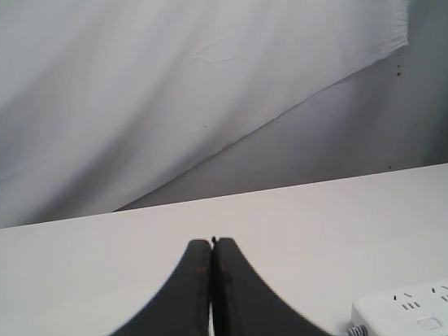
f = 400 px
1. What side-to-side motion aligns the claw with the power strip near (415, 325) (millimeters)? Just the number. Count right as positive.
+181
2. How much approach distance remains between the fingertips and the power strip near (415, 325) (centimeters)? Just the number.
18.6
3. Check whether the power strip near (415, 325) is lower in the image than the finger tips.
yes
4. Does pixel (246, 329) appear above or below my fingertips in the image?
below
